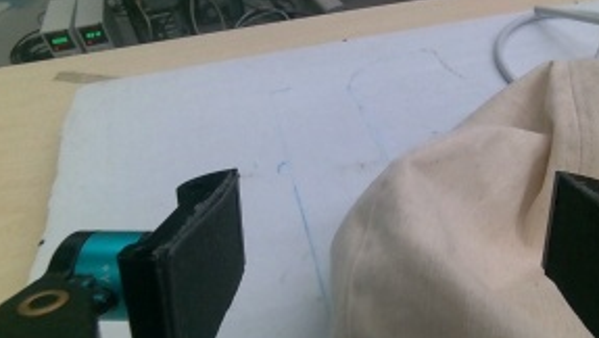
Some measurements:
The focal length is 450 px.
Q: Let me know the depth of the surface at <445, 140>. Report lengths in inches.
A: 6.7 inches
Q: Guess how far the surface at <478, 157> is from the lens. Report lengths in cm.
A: 17.4 centimetres
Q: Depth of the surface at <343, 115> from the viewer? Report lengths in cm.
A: 28.7 centimetres
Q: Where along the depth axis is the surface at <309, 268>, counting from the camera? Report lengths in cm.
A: 21.6 centimetres
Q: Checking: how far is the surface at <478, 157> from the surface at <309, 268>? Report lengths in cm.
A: 9.4 centimetres
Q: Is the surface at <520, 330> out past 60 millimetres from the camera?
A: yes
